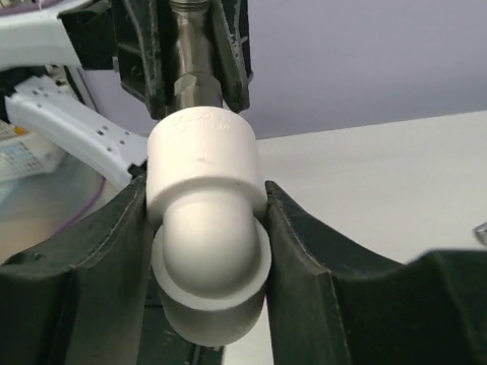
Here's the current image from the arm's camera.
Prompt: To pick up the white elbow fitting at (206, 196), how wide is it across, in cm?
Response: ~2.8 cm

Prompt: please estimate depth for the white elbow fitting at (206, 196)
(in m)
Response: ~0.107 m

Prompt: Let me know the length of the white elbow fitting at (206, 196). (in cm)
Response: ~6.9 cm

